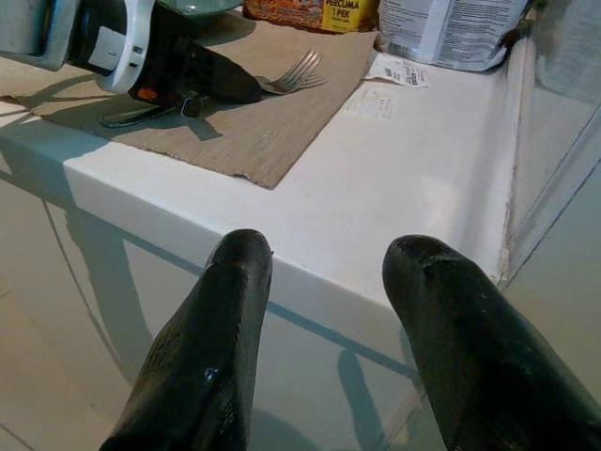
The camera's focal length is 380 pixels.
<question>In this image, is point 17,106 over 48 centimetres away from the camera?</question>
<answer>No.</answer>
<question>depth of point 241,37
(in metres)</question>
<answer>Approx. 0.436 metres.</answer>
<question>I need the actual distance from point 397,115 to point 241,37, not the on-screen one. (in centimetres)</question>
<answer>Approx. 23.0 centimetres.</answer>
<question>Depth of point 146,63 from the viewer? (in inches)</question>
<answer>Approx. 9.1 inches.</answer>
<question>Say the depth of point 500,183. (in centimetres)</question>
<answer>Approx. 20.7 centimetres.</answer>
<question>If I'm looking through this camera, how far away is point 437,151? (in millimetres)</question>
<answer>Approx. 271 millimetres.</answer>
